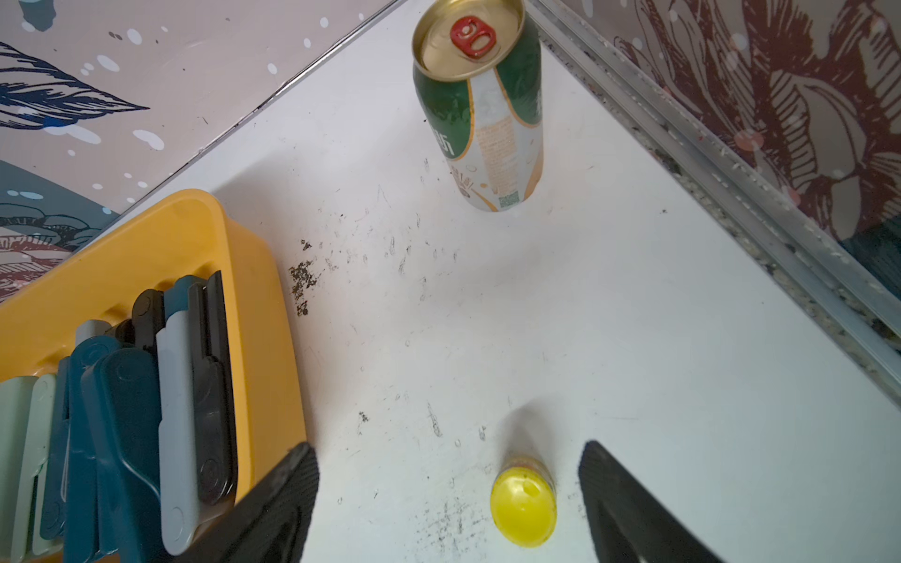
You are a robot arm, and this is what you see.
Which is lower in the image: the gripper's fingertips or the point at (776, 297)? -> the gripper's fingertips
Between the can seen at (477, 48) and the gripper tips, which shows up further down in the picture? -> the gripper tips
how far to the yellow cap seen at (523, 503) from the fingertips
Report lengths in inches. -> 3.7 inches
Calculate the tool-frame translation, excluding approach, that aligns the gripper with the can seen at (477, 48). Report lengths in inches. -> 0.4 inches to the right and 4.4 inches up
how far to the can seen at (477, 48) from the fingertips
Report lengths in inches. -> 6.1 inches
